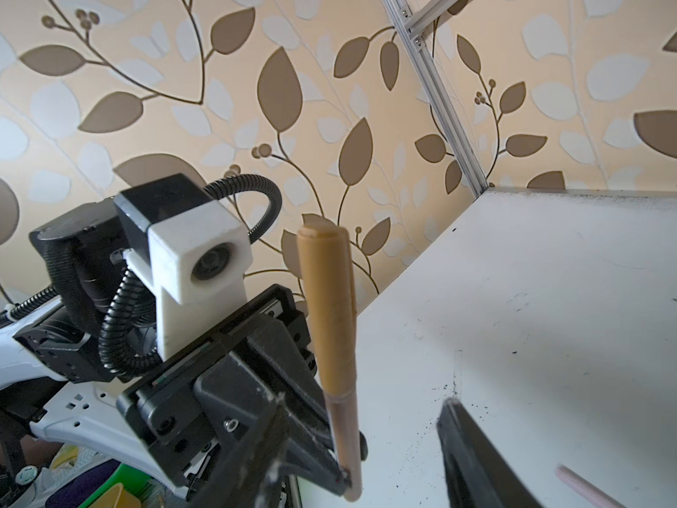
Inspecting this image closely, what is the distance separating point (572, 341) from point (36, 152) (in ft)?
2.926

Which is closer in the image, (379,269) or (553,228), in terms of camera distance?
(553,228)

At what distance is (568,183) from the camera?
579 millimetres

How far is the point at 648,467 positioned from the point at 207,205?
40.7 cm

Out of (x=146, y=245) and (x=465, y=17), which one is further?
(x=465, y=17)

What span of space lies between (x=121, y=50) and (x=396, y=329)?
701mm

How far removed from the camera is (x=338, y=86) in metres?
0.673

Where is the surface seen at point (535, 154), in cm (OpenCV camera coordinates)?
(43.3, -20.5, 60.6)

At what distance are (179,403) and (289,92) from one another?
0.638 metres

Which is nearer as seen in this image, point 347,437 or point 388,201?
point 347,437

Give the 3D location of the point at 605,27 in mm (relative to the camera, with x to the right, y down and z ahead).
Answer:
(380, -303, 380)

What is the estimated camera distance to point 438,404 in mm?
420

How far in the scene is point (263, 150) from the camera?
656 millimetres

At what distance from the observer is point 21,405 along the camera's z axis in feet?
1.212

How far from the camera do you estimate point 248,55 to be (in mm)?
612

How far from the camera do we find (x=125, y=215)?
12.2 centimetres

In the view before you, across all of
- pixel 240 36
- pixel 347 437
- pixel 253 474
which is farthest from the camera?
pixel 240 36

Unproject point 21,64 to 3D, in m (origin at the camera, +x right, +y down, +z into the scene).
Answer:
(-0.518, -0.291, 0.529)

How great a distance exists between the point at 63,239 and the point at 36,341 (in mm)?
109

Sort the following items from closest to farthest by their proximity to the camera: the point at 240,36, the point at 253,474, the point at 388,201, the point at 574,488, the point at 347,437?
the point at 253,474 → the point at 347,437 → the point at 574,488 → the point at 240,36 → the point at 388,201

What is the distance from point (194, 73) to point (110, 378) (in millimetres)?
560

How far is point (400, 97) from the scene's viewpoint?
28.35 inches

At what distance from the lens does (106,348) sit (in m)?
0.165
